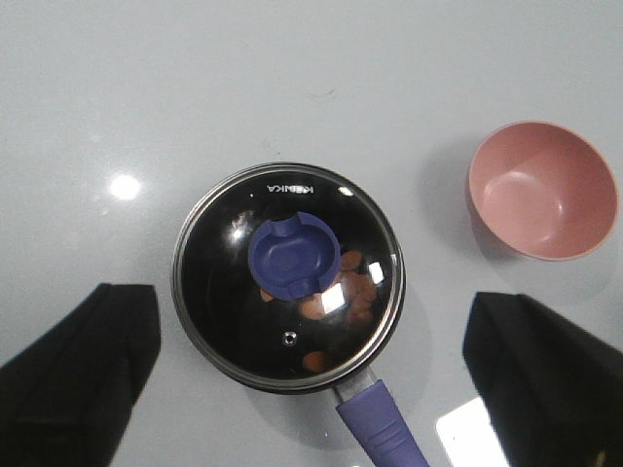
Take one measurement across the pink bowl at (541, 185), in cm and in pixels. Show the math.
Actual size ≈ 13.3 cm
Opposite edges: (489, 136), (598, 245)
Size in pixels = √((598 − 489)² + (245 − 136)²) = 154 px
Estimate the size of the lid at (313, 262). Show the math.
Actual size ≈ 16.7 cm
Opposite edges: (187, 333), (387, 222)
Size in pixels = √((387 − 187)² + (333 − 222)²) = 229 px
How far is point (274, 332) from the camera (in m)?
0.332
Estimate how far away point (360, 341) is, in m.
0.338
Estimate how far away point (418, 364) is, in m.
0.422
